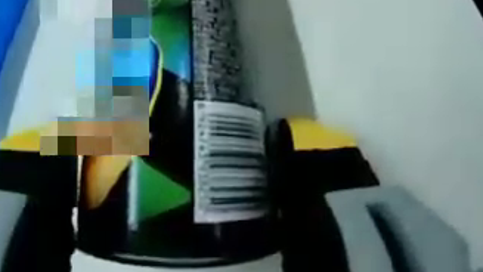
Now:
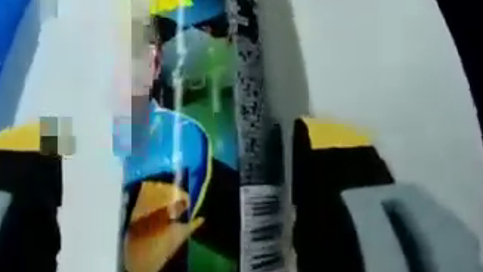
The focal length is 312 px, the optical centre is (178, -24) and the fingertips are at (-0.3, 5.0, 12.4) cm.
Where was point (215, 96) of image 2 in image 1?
[173, 12]
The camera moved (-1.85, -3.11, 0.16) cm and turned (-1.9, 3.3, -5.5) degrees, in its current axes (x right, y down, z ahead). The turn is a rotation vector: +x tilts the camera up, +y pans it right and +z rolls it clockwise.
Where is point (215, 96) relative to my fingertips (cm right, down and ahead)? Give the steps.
Match in image 1: (173, 12)
Lens distortion: small
Corrected for the turn = (173, 12) rotated by (1.9, -3.3, 5.5) degrees = (152, 0)
Parallax in y = 0 - 96 = -96 px
Pixels from centre = 0 - (-24) = 24 px
Depth = (focal length * move down - pixels from centre * move ahead) / parallax = (312 * (-3.11) - 24 * 0.16) / (-96) = (-970.32 - 3.84) / (-96) = -974.16 / (-96) = 10.1 cm
Right of the camera: about 1.3 cm
Down from the camera: about 4.1 cm
From the fingertips = (right, down, depth) - fingertips = (1.3, 4.1, 10.1) - (-0.3, 5.0, 12.4) = (1.6, -0.9, -2.3) cm
Would closing now pinch that exact spot? yes
